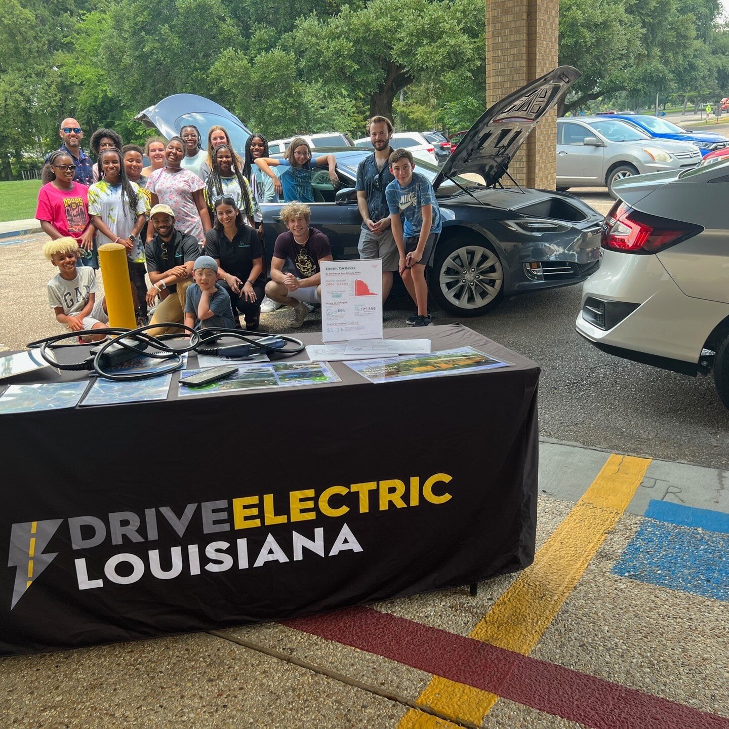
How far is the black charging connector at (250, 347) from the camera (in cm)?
283.0
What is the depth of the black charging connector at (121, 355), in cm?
267.8
